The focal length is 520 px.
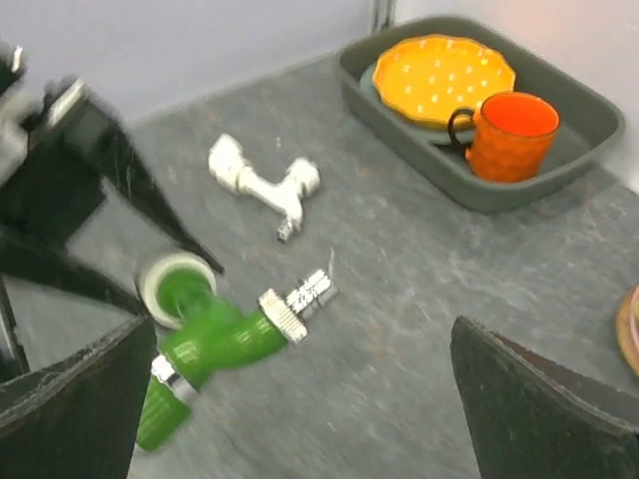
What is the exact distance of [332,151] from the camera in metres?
0.702

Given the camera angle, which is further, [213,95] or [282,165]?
[213,95]

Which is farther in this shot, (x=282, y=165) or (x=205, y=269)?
(x=282, y=165)

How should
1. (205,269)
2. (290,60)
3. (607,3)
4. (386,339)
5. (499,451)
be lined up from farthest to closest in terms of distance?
(290,60)
(607,3)
(386,339)
(205,269)
(499,451)

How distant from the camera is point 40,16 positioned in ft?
2.154

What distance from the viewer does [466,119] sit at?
656 mm

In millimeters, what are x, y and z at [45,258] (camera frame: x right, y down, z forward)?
(-120, 8, 225)

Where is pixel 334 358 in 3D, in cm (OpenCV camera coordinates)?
(1.5, 11.5, 50.0)

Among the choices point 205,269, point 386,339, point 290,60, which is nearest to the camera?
point 205,269

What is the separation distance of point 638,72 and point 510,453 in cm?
66.9

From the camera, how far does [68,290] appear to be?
0.795ft

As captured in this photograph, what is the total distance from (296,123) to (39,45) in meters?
0.351

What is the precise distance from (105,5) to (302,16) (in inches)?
12.63

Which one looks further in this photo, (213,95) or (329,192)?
(213,95)

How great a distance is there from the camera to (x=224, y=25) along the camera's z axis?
80.7cm

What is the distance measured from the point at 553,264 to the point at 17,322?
57.4 centimetres

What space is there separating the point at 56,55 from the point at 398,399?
622 mm

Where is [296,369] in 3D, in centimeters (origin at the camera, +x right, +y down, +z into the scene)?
(-2.2, 12.4, 49.4)

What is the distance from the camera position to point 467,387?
135 mm

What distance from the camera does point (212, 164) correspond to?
64.4 cm

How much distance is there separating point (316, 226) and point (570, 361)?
0.301 metres

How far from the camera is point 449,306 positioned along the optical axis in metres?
0.540

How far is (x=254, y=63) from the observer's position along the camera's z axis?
881mm
